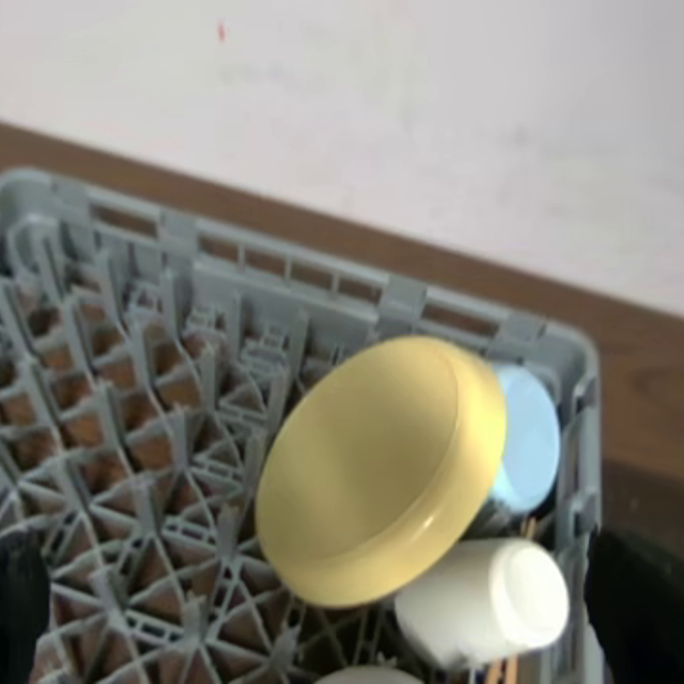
[request] Check the distance from my fingertips to the yellow plate at (384,458). In inches, please.
[reply] 10.4 inches
[request] Figure out the distance from the fingertips to the cup at (481,608). In inches, please.
[reply] 11.3 inches
